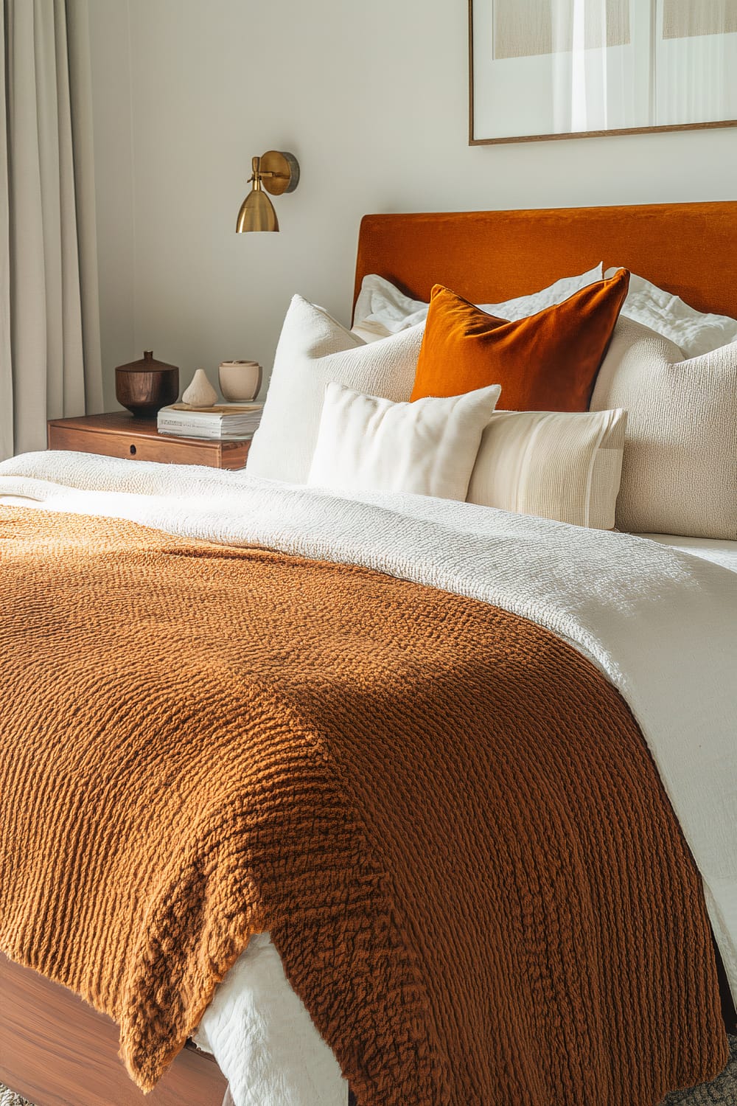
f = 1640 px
Along the viewing direction, how far away is point (497, 910)? Give it in m.
Answer: 2.37 m
Is the stack of book at less than 2.7 m from the camera?
Answer: no
What is the Euclidean distance between the stack of book located at (210, 420) and the ribbed cream pillow located at (400, 442)? Give it in m.
Answer: 0.97 m
Under 2 m from the camera, the orange velvet pillow located at (519, 349)?
Answer: no
Is the distance from the camera to the ribbed cream pillow located at (400, 442) smaller than the distance from the camera to the wooden lidded jar?
Answer: yes
Of the wooden nightstand and point (450, 891), which one is farther from the camera?
Answer: the wooden nightstand
